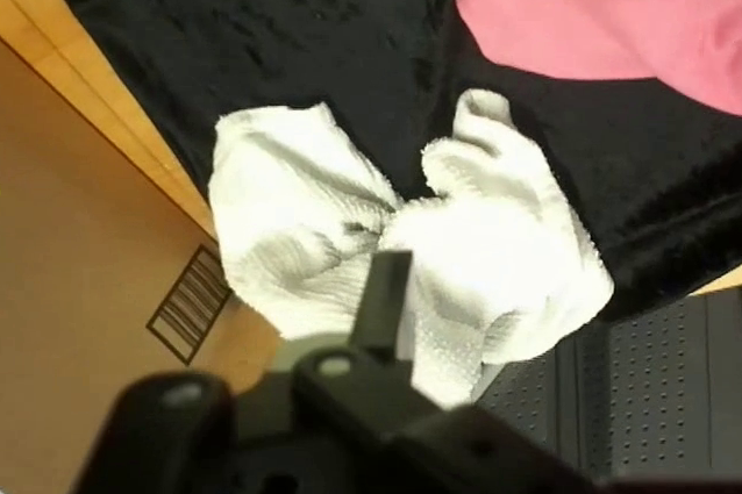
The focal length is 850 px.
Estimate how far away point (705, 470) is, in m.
1.164
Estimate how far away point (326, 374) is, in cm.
11.2
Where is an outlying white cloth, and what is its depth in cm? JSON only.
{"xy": [508, 278], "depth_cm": 48.8}
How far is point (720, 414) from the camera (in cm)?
123.4
